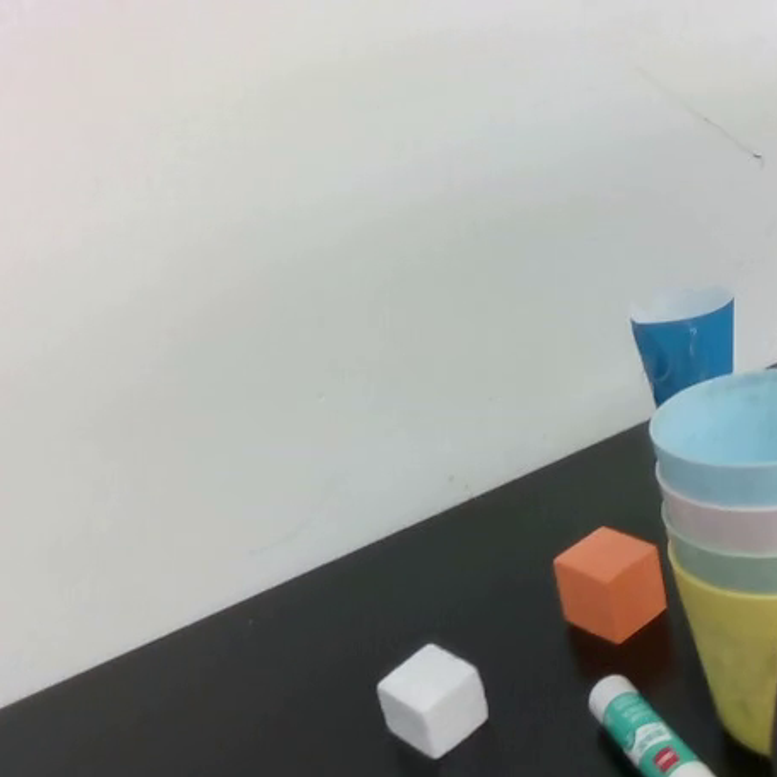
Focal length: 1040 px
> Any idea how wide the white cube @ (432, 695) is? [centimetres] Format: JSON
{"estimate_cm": 4.9}
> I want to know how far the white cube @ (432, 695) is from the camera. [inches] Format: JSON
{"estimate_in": 17.7}
